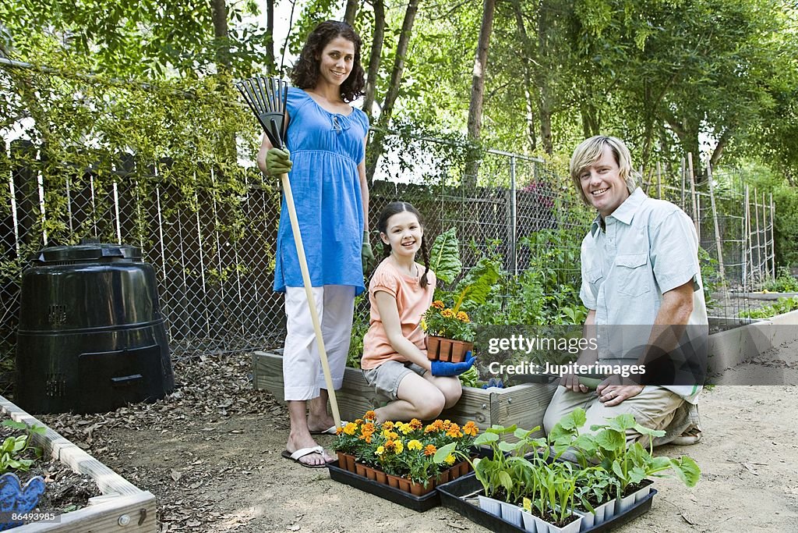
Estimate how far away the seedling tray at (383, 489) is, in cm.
200.4
